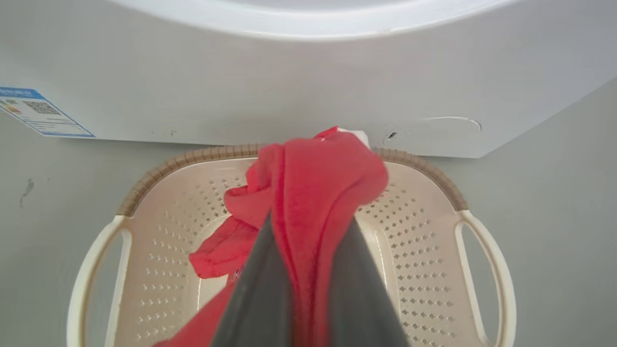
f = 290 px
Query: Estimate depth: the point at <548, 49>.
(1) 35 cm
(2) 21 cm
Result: 2
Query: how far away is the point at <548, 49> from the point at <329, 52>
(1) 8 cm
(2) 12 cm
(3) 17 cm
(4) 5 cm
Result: 3
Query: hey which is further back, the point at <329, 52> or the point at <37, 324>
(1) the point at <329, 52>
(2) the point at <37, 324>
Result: 2
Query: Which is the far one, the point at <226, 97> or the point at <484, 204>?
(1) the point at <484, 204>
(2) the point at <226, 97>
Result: 1
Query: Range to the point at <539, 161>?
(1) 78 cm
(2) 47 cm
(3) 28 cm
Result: 2
